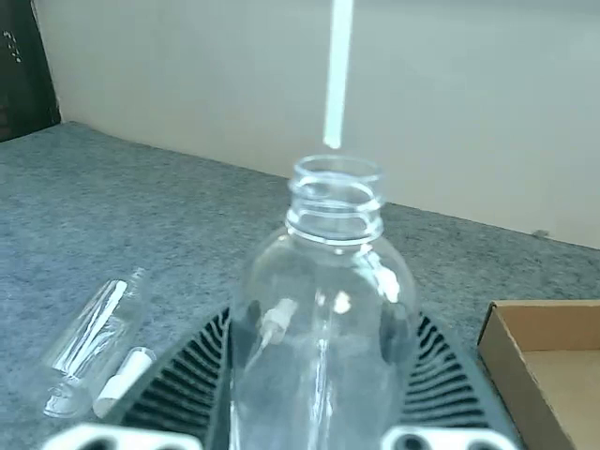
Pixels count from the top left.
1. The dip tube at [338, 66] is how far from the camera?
0.446 m
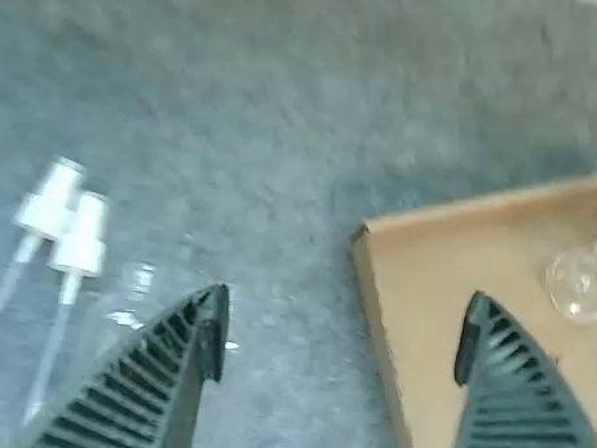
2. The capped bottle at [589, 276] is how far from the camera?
0.321 m
